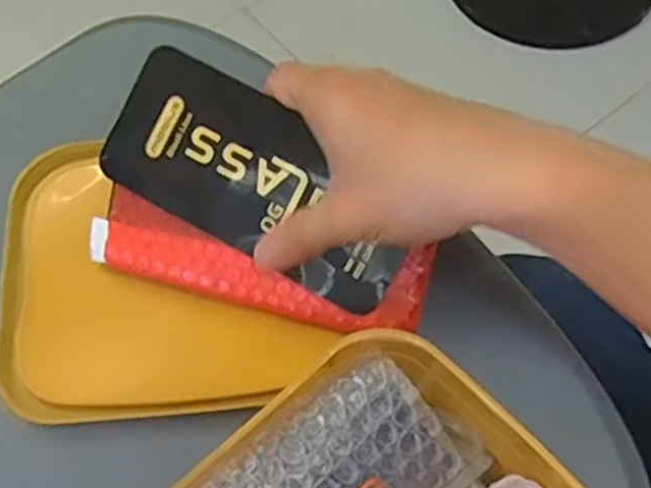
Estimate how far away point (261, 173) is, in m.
0.372
